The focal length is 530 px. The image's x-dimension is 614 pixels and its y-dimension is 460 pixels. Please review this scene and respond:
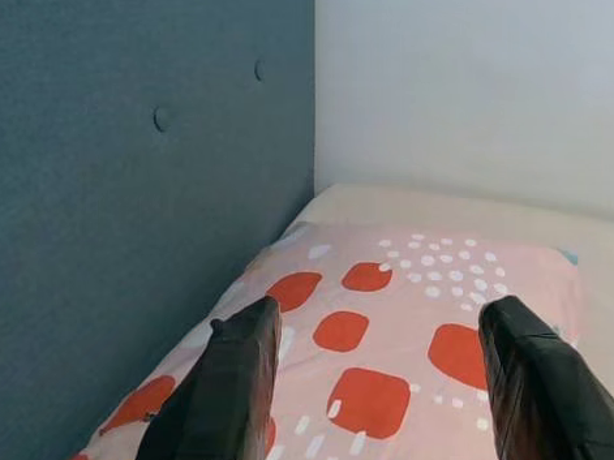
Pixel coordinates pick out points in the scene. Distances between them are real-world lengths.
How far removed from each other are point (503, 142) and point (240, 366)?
82.2 cm

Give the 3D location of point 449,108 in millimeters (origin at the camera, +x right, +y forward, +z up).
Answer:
(219, 826, 186)

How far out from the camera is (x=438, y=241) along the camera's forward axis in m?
0.511

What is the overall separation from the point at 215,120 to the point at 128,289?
19.6 cm

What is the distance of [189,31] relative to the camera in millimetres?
475

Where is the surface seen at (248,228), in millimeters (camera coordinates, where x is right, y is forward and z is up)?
(-74, 679, 1)

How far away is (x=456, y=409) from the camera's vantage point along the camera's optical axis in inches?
13.29

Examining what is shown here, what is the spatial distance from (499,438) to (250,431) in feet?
0.150

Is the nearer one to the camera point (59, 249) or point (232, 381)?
point (232, 381)

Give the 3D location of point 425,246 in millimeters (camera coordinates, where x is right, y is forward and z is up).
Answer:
(112, 501, -17)

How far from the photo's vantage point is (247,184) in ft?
2.130

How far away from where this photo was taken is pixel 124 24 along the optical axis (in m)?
0.396

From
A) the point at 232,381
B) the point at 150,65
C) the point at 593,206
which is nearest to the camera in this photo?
the point at 232,381

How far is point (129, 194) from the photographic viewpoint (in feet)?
1.430

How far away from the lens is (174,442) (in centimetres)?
6.6

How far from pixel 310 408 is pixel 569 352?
274 mm

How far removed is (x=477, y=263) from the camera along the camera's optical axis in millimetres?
484

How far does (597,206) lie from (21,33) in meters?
0.801

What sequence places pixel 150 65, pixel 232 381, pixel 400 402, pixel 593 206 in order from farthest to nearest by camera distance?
1. pixel 593 206
2. pixel 150 65
3. pixel 400 402
4. pixel 232 381

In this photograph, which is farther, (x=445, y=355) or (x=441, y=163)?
(x=441, y=163)

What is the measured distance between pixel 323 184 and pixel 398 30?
271mm

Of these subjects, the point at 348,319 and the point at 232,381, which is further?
the point at 348,319

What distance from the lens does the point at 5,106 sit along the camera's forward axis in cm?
31.4
